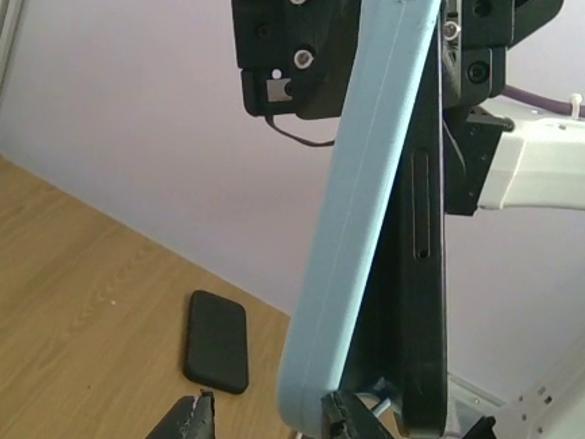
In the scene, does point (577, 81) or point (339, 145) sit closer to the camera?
point (339, 145)

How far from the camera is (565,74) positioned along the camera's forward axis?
0.656m

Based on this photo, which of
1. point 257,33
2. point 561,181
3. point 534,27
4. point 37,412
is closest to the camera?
point 257,33

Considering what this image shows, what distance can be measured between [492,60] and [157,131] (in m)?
0.612

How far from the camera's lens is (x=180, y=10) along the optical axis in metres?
0.685

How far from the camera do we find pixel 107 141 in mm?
764

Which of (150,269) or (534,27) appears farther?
(150,269)

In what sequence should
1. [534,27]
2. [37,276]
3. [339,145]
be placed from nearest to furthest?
[339,145] → [534,27] → [37,276]

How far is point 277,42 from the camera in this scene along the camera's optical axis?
0.663 feet

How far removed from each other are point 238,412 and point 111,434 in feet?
0.473

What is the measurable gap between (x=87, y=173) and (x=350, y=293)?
0.759 meters

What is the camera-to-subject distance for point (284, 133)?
67.2cm

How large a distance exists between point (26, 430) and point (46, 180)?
1.550ft

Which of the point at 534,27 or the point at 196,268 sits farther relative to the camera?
the point at 196,268

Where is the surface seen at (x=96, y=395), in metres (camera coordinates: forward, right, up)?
(0.485, -0.186, -0.166)

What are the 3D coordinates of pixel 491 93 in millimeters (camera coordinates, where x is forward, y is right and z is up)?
(203, 74, 47)

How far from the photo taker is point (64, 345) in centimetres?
51.4

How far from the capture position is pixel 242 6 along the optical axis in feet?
0.657

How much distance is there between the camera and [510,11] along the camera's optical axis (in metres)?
0.204

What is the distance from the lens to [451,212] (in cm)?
31.3

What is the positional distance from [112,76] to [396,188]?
0.705 meters

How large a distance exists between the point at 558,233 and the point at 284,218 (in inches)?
14.65

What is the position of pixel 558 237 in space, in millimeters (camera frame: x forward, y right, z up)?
(732, 358, -24)
